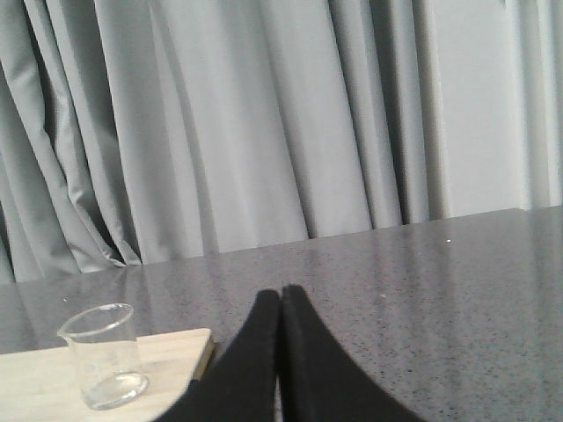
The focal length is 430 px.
Pixel (2, 57) sits 68 cm from the camera.
The distance from the camera to pixel (98, 208) is 74 cm.
Going straight from pixel (330, 150) to pixel (2, 57) covers 54 cm.
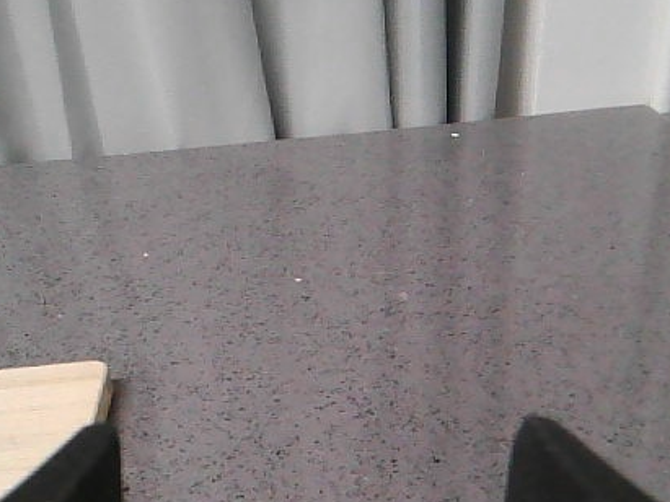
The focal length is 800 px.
Pixel (527, 401) sits 42 cm from the camera.
The distance from the camera to pixel (202, 235) is 59 cm.
Going straight from pixel (527, 401) to pixel (111, 333) covers 25 cm.
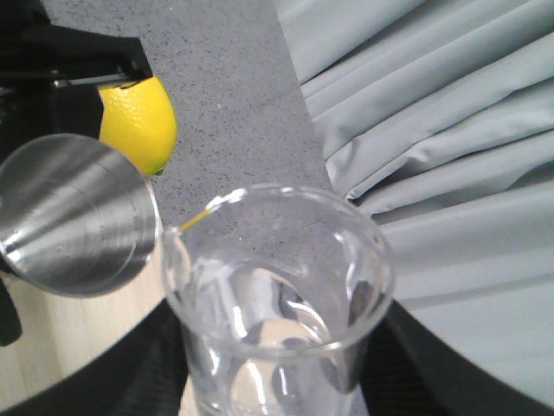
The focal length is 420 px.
Pixel (157, 185) sits 37 cm from the camera.
The distance from the camera to pixel (262, 141) is 51 cm.
Going straight from pixel (157, 185) to pixel (379, 321) covers 30 cm.
